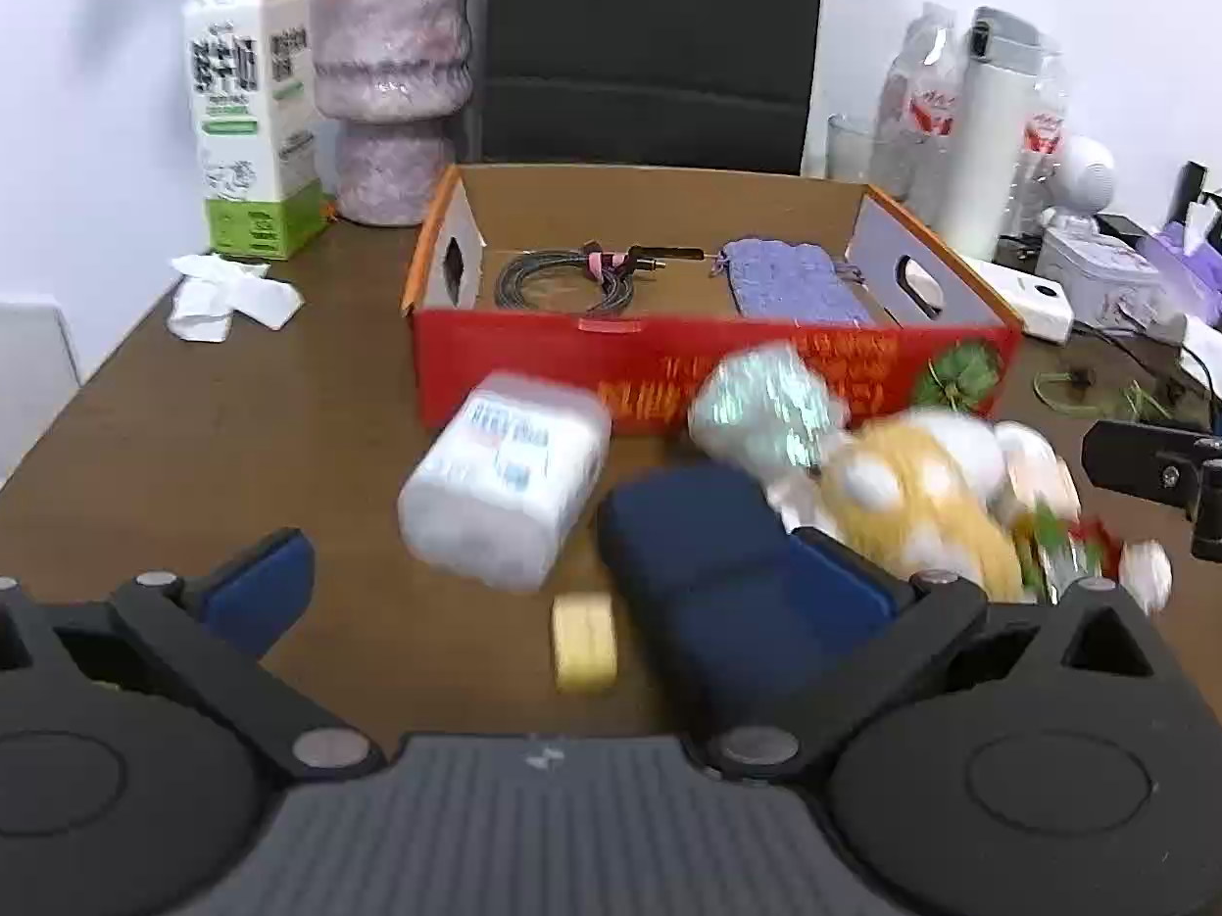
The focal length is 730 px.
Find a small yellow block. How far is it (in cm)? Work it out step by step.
Pixel: (583, 641)
Opposite edges: (551, 645), (617, 639)
Apparent size = sqrt((617 - 551)^2 + (645 - 639)^2) = 66 px
Physical size: about 2.3 cm
Depth = focal length * physical size / apparent size = 730 * 2.3 / 66 = 25.4 cm
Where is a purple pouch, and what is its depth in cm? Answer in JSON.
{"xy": [790, 291], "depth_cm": 49.2}
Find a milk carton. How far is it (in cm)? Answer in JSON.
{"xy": [252, 129], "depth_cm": 47.6}
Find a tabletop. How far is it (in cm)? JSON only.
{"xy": [182, 471], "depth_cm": 32.9}
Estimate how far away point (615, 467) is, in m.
0.345
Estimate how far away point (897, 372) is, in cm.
35.0
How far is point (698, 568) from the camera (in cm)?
25.6
